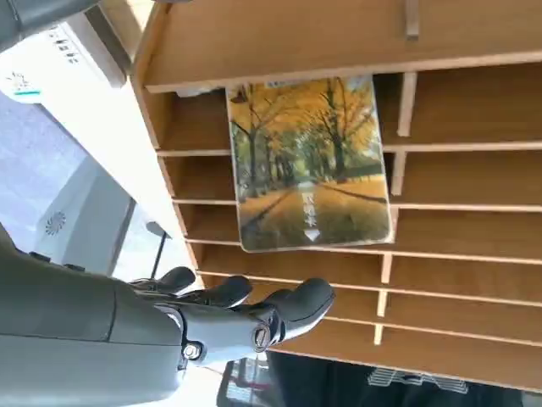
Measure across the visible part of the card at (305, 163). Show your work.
Actual size ≈ 5.4 cm
Edges: (234, 170), (383, 157)
Size in the image = √((383 − 234)² + (170 − 157)²) = 150 px
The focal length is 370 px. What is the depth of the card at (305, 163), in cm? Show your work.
Distance from the camera = focal length × actual size ÷ size in the image = 370 × 5.4 ÷ 150 = 13.3 cm
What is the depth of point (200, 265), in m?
0.207
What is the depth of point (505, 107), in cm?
12.5
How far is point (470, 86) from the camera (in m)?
0.133
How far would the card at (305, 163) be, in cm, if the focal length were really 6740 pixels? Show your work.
Distance from the camera = focal length × actual size ÷ size in the image = 6740 × 5.4 ÷ 150 = 242.6 cm
